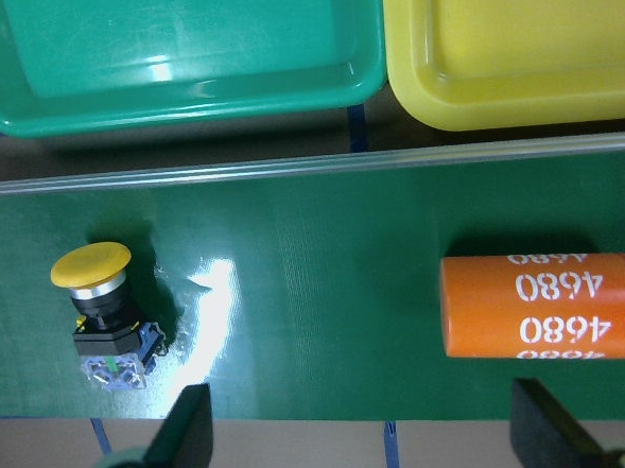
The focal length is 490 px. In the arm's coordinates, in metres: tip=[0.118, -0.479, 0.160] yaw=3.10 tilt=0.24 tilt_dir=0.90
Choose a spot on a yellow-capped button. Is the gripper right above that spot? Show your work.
Yellow-capped button: at (91, 264)
Going straight down, the gripper lands at: (371, 271)
Error right in the picture ≈ -0.138 m
Error up in the picture ≈ 0.008 m
Picture right, in the arm's axes = (cos(yaw), sin(yaw)) = (cos(3.10), sin(3.10)) = (-0.999, 0.042)
Picture up, in the arm's axes = (-sin(yaw), cos(yaw)) = (-0.042, -0.999)
Move = error right * picture right + error up * picture up = -0.138 * (-0.999, 0.042) + 0.008 * (-0.042, -0.999) = (0.138, -0.014) m
Target = tip + move = (0.118, -0.479) + (0.138, -0.014) = (0.256, -0.493) m
Length of the move = sqrt(0.138^2 + (-0.014)^2) = 0.139 m
Lined up (within 0.02 m)? 0.139 >= 0.02, so no
